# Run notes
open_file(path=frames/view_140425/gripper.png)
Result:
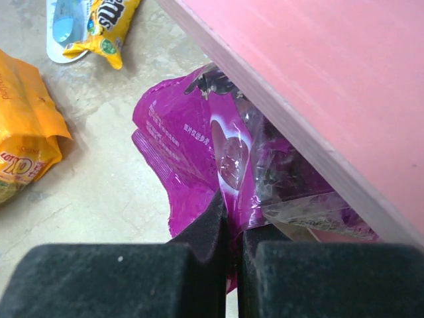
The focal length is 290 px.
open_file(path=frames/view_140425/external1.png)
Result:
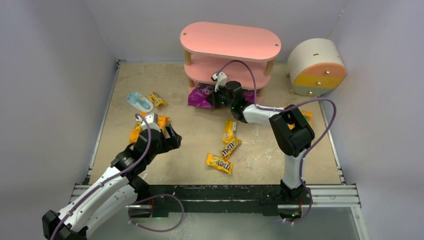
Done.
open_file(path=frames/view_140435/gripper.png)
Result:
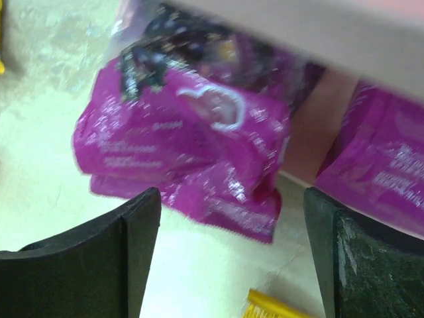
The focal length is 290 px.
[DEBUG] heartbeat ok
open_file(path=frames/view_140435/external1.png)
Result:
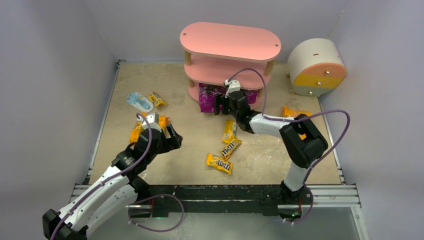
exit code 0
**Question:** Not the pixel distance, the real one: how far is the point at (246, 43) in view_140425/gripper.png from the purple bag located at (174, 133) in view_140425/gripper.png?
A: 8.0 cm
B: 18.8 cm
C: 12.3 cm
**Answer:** A

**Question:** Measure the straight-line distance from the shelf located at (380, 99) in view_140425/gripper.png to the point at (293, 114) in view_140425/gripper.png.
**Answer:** 2.0 cm

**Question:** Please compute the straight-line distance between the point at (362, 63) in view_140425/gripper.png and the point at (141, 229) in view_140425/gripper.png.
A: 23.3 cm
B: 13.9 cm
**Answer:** A

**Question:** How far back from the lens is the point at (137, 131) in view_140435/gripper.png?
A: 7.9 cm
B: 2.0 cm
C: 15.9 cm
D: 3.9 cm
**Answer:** C

